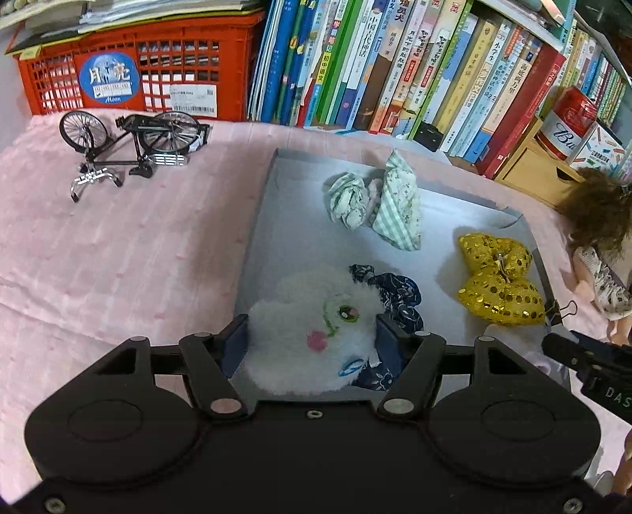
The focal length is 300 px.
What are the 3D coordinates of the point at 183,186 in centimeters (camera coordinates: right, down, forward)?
(-12.3, -5.9, 25.4)

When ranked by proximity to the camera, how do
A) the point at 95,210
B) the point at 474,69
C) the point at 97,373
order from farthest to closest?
the point at 474,69, the point at 95,210, the point at 97,373

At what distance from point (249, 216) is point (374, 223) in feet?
0.345

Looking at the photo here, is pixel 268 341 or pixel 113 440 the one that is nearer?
pixel 113 440

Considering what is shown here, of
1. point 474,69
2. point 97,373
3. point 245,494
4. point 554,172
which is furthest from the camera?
point 554,172

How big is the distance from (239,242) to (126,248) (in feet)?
0.318

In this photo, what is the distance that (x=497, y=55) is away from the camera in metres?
0.260

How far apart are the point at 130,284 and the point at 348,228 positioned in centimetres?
18.7

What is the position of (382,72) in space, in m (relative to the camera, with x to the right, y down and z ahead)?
(0.084, -0.216, 0.308)

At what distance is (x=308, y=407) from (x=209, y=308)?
0.154 m

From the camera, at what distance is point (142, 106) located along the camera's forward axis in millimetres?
291

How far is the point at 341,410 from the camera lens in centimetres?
5.9

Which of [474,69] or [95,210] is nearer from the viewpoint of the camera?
[95,210]

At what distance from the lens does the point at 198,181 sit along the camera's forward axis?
0.260 metres

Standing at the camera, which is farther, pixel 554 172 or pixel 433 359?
pixel 554 172

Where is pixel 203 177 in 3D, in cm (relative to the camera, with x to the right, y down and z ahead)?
(-10.7, -6.8, 26.4)

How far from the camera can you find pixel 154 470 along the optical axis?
0.117ft

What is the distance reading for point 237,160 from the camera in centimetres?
28.5

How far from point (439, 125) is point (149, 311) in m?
0.416

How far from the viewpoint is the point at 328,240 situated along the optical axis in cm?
24.9

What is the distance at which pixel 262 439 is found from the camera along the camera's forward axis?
0.049 metres

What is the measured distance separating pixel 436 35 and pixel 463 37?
0.042m

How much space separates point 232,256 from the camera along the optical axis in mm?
224
